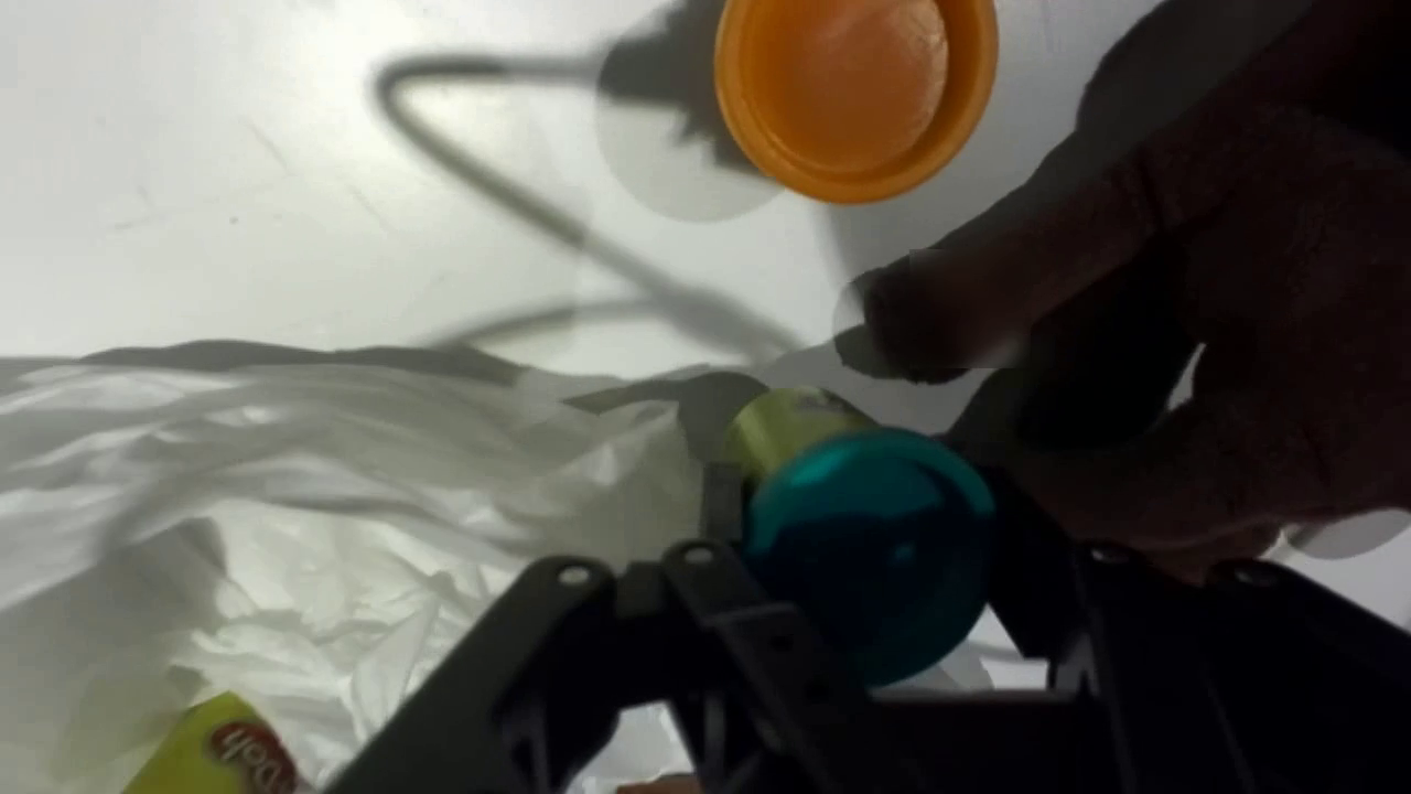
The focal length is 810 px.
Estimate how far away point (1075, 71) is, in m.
0.20
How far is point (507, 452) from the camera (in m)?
0.20
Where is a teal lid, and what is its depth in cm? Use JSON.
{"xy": [875, 551], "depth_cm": 15.2}
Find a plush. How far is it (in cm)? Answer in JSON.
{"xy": [1267, 330], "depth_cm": 17.0}
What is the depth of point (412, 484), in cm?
17.5
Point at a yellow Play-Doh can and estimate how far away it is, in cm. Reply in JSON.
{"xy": [215, 755], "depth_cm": 22.0}
